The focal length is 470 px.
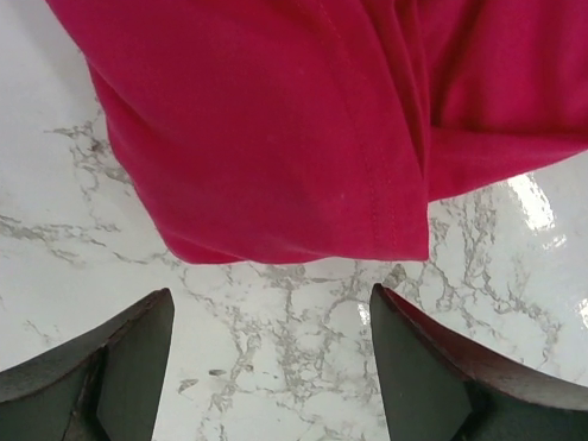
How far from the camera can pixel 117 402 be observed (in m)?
0.094

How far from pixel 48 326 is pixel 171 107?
16.0 cm

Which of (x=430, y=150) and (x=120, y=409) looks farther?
(x=430, y=150)

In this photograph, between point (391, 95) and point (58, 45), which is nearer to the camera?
point (391, 95)

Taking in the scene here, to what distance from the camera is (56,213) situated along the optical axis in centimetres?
22.3

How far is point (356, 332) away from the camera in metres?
0.245

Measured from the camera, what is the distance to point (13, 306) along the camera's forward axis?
0.242 metres

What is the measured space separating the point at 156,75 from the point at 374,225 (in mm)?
94

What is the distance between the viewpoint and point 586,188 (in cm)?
21.7

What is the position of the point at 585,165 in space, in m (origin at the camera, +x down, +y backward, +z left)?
(-0.024, -0.213, -0.130)

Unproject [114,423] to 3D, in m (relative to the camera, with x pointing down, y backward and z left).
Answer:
(0.042, -0.093, 0.037)

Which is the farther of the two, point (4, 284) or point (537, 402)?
point (4, 284)

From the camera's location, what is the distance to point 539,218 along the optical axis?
222mm

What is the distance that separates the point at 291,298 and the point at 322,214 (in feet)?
0.257

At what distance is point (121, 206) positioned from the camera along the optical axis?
0.221 m

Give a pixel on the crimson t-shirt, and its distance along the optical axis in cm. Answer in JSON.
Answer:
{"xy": [279, 96], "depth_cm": 15.9}

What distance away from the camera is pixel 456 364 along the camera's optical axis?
8.7 centimetres

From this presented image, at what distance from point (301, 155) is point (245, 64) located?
0.116 ft
